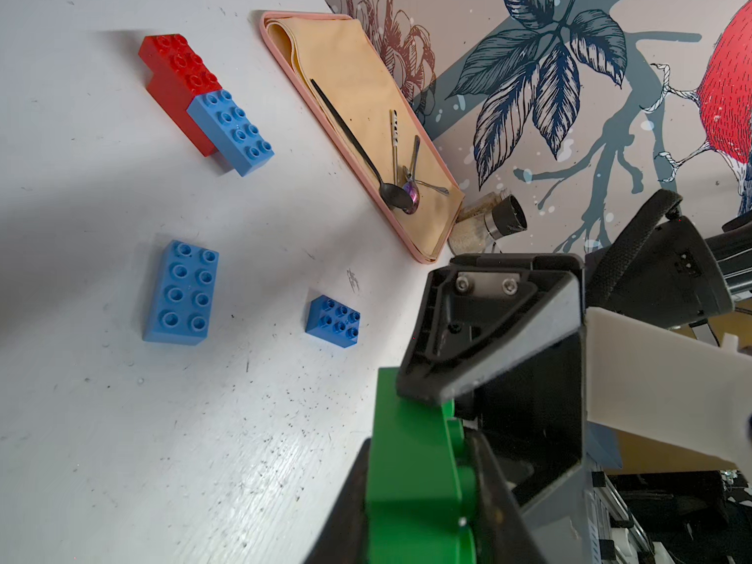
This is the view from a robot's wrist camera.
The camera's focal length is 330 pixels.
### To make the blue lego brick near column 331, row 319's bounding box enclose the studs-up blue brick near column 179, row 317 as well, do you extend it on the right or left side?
Left.

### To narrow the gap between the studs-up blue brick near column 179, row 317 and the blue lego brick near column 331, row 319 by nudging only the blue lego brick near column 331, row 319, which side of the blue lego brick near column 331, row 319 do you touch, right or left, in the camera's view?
Right.

